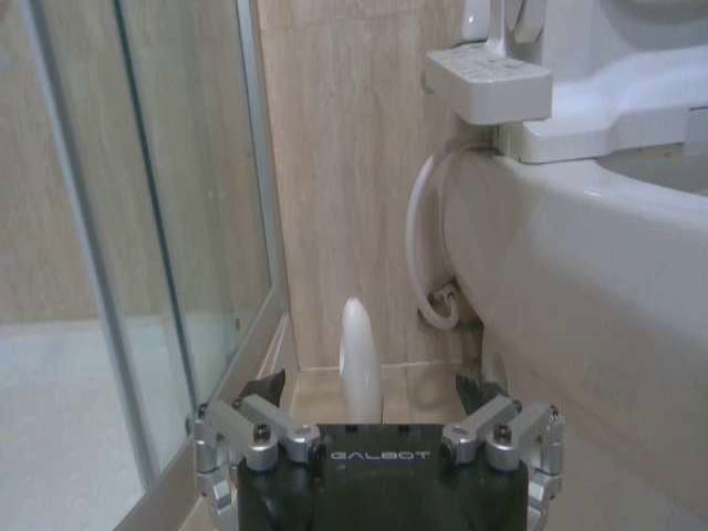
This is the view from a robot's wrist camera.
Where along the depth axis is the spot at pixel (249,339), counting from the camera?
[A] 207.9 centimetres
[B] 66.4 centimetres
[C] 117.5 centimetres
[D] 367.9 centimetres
B
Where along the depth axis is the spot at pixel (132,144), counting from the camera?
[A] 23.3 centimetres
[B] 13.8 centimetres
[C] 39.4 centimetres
C
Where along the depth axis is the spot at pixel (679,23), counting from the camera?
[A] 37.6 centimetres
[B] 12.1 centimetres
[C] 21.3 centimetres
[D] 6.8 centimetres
A
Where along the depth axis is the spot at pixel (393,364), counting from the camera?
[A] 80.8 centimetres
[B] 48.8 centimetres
A
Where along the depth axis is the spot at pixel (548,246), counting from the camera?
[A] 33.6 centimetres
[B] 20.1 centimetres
A
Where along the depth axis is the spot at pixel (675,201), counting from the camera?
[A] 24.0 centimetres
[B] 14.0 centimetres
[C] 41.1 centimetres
A
